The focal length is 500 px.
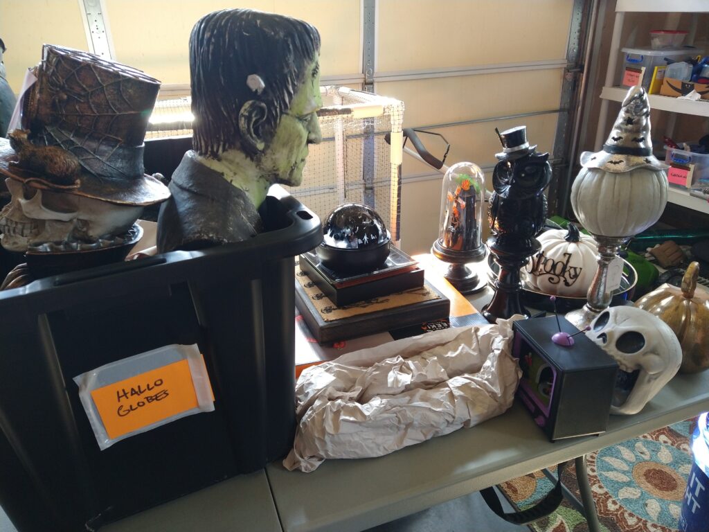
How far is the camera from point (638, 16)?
2.36 meters

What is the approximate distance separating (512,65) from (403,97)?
617 mm

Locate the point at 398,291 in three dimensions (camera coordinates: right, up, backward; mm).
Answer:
(82, -48, -923)

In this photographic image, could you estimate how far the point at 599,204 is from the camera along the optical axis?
75 centimetres

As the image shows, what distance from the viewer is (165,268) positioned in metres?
0.45

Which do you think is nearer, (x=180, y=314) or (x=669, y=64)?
(x=180, y=314)

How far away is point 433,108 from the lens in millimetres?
2412

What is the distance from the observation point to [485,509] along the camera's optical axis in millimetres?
1342

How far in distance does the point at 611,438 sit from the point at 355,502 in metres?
0.38

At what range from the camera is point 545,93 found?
263cm

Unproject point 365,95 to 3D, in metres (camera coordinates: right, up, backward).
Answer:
(0.03, 0.50, -1.46)

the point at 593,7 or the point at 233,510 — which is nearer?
the point at 233,510

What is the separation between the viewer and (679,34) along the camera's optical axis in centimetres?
203

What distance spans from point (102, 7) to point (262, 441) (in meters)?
1.87

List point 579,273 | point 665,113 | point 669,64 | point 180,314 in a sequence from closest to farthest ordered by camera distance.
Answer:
point 180,314
point 579,273
point 669,64
point 665,113

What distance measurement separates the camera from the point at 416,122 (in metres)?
2.41

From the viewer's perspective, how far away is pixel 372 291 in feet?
2.95

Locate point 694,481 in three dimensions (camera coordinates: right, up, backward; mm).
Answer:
(751, -475, -1095)

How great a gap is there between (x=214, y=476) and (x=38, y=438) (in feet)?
0.69

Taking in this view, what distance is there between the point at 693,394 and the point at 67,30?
218 centimetres

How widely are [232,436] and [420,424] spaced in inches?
9.4

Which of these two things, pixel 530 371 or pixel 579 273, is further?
pixel 579 273

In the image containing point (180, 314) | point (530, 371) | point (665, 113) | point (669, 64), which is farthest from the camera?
point (665, 113)
